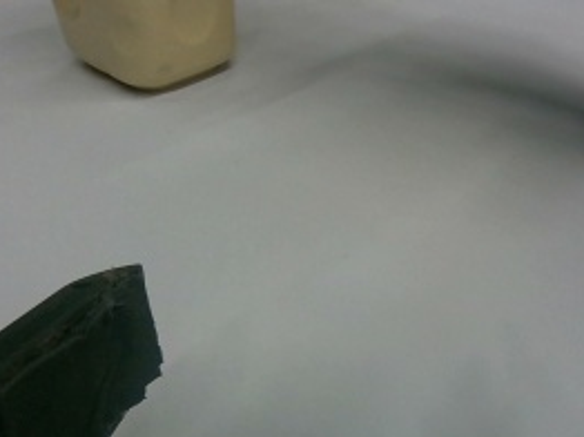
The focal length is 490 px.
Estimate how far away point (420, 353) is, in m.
0.175
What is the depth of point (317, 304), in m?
0.185
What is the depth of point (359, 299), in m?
0.189
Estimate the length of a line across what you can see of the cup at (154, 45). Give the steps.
Actual size ≈ 9.7 cm
Edge pixels: (67, 45), (235, 45)
Size in pixels = 235 − 67 = 168 px
